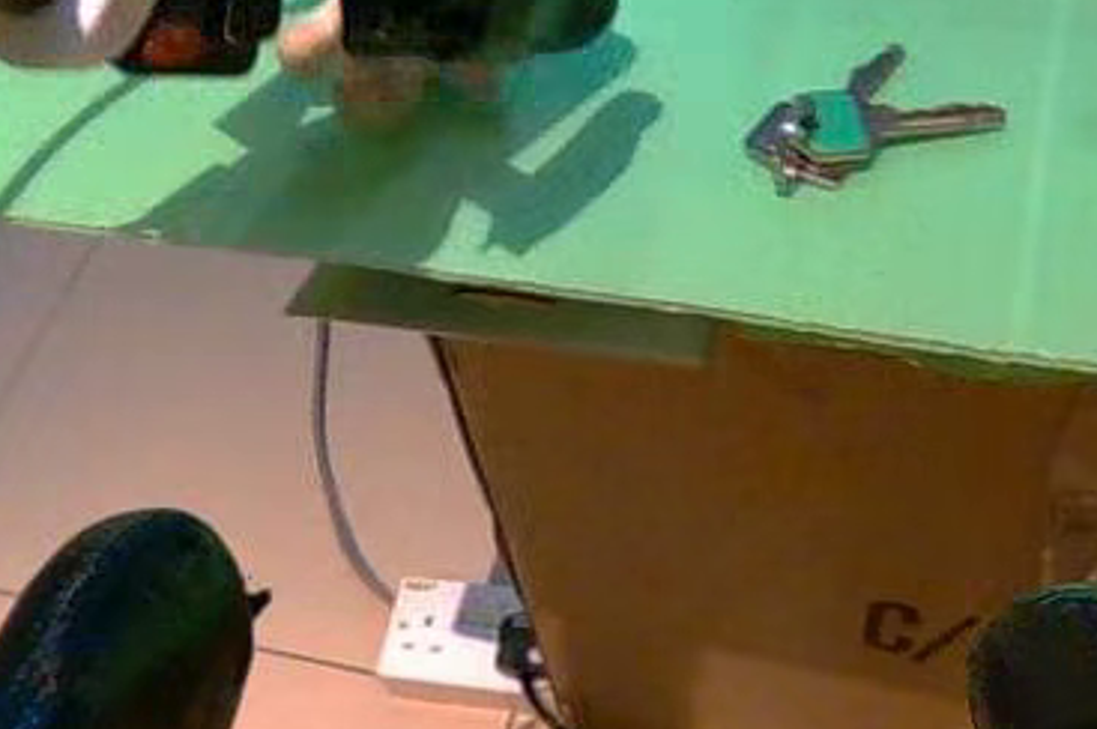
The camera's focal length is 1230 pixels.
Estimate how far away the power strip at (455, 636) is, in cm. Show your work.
Actual size ≈ 8.2 cm
Edges: (384, 636), (497, 636)
Apparent size = 497 - 384 = 113 px
Distance from the camera = focal length · actual size / apparent size = 1230 · 8.2 / 113 = 89.3 cm
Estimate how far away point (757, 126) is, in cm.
29.0
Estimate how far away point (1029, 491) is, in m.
0.427
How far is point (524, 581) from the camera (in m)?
0.605
